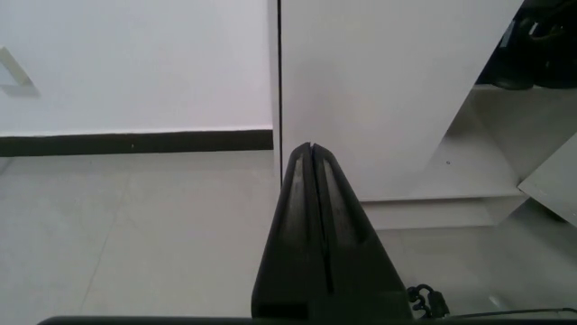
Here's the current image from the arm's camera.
distance from camera to the spot at <130, 169>	67.1 cm.
the spot at <452, 47> depth	29.2 cm.
depth to the spot at <77, 292>	51.2 cm.
the spot at <33, 55> z-depth	52.1 cm.
measured distance the spot at <452, 47> to the spot at <130, 169>	66.5 cm.
